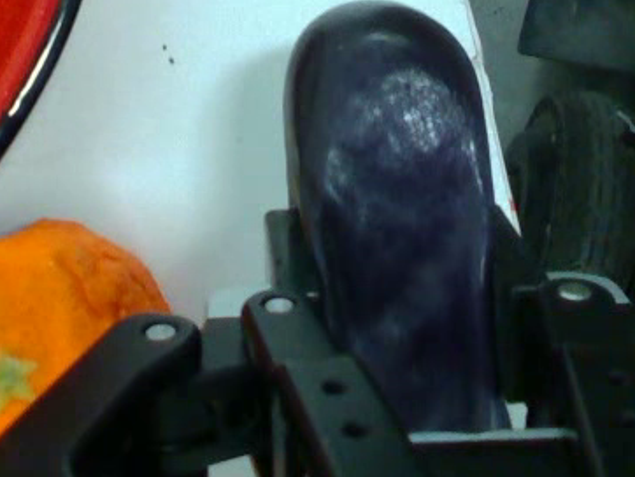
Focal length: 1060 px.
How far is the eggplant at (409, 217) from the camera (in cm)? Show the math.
Real size ≈ 3.0 cm
Endpoints: (302, 227), (489, 210)
Apparent size = √((489 - 302)² + (227 - 210)²) = 188 px
Depth = focal length · real size / apparent size = 1060 · 3.0 / 188 = 16.9 cm
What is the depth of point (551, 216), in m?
0.610
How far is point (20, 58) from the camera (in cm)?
20.6
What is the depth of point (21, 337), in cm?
17.8
